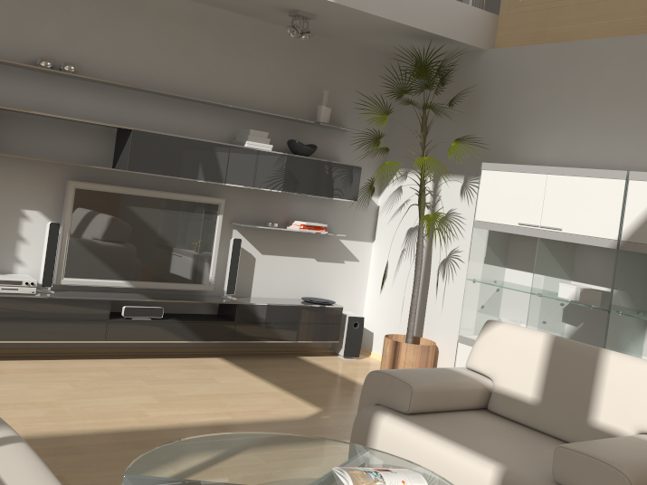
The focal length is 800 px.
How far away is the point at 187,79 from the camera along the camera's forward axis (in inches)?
240

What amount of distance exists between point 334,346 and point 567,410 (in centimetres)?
366

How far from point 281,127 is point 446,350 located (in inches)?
89.1

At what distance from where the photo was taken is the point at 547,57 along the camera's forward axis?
5806mm

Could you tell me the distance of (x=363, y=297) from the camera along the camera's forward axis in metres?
7.34

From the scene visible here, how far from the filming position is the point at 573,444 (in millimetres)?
3006

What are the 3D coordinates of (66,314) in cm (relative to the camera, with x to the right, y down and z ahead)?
(-174, 48, 551)

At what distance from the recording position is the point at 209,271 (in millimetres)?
6317

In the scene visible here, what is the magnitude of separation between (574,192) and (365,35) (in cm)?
231

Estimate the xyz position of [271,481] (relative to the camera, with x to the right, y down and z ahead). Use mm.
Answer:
(-176, 821, 2807)

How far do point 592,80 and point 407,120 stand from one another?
194cm

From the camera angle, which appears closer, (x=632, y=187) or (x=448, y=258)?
(x=632, y=187)

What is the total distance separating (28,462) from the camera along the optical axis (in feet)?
8.42

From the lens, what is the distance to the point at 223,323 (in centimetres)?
620

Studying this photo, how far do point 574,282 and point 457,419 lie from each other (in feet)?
7.06

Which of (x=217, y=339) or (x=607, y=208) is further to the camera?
(x=217, y=339)

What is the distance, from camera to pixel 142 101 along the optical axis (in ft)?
19.4

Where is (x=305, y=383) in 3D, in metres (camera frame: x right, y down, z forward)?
(-0.13, 1.02, 5.89)

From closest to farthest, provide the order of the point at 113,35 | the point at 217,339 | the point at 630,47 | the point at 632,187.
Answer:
the point at 632,187 → the point at 630,47 → the point at 113,35 → the point at 217,339

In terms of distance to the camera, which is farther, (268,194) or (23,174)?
(268,194)

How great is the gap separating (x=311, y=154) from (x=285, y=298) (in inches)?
49.1

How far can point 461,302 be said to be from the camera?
20.8 feet

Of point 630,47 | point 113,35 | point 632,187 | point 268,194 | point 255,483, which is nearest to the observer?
point 255,483
